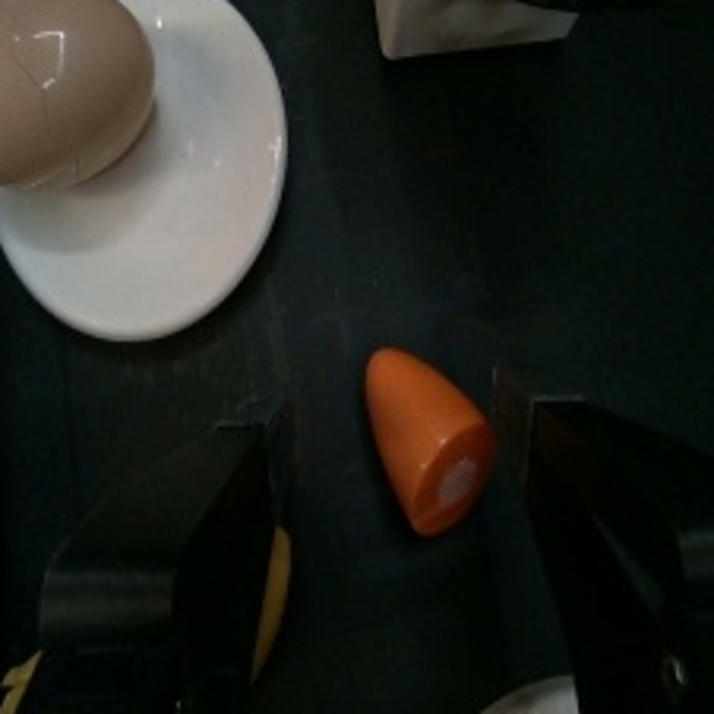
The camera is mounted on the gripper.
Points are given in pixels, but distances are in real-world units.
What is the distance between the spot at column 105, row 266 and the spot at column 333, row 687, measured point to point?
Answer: The distance from the spot at column 105, row 266 to the spot at column 333, row 687 is 129 mm.
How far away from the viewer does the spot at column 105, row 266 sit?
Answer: The camera is separated from the spot at column 105, row 266 by 168 mm.
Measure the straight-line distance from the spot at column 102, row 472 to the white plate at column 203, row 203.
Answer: The distance separating the spot at column 102, row 472 and the white plate at column 203, row 203 is roughly 75 mm.
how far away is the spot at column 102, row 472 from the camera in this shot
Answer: In camera coordinates, the spot at column 102, row 472 has a depth of 165 mm.
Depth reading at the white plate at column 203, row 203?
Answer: The z-distance from the camera to the white plate at column 203, row 203 is 173 mm.
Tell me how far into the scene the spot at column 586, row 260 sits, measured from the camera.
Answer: The distance between the lens and the spot at column 586, row 260 is 187 mm.
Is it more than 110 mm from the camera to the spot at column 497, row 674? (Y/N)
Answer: Y
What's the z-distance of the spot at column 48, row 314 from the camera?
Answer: The camera is separated from the spot at column 48, row 314 by 171 mm.
